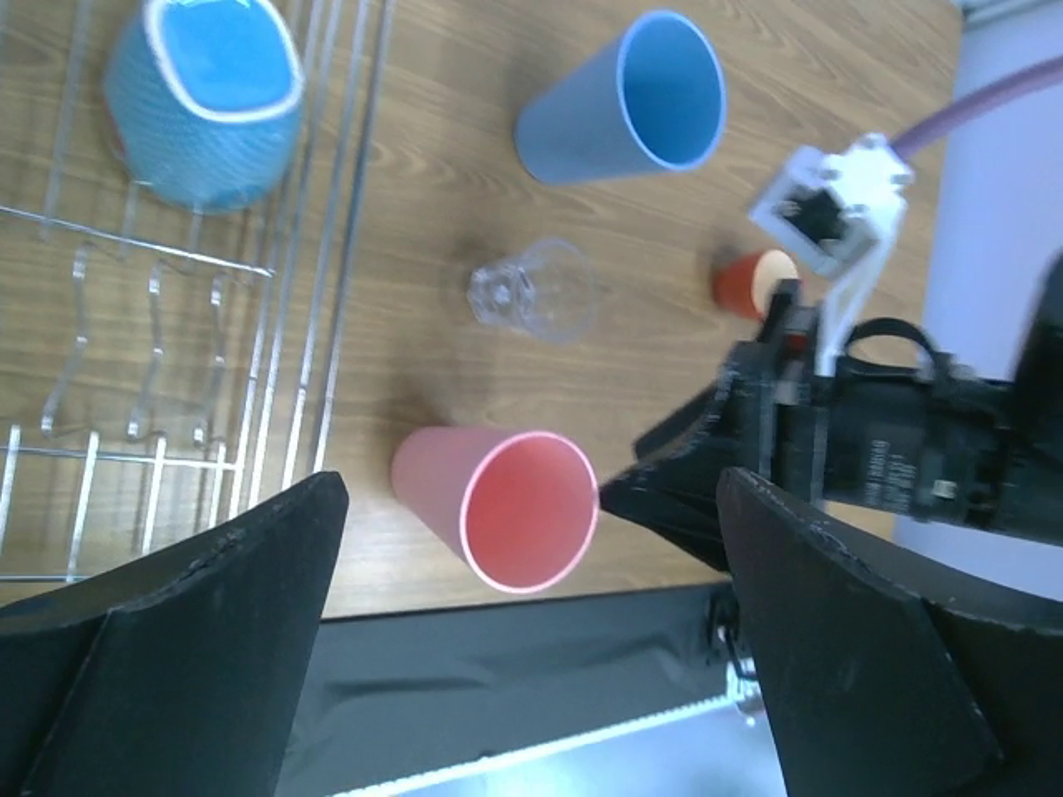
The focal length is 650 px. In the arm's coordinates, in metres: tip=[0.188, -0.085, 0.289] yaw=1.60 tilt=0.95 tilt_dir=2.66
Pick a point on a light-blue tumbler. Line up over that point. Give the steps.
Light-blue tumbler: at (623, 120)
Spot straight below the gripper: (266, 397)
Offset right in the image ≈ 0.170 m
Offset up in the image ≈ 0.154 m
Image right, in the arm's axes = (cos(yaw), sin(yaw)) = (cos(1.60), sin(1.60)) = (-0.029, 1.000)
Image up, in the arm's axes = (-sin(yaw), cos(yaw)) = (-1.000, -0.029)
Move = offset right · image right + offset up · image up = 0.170 · (-0.029, 1.000) + 0.154 · (-1.000, -0.029) = (-0.159, 0.166) m
New position = tip + move = (0.188, -0.085) + (-0.159, 0.166) = (0.029, 0.081) m
Length of the move = √((-0.159)² + 0.166²) = 0.230 m
Lined up before moving (within 0.02 m)? 0.230 ≥ 0.02, so no
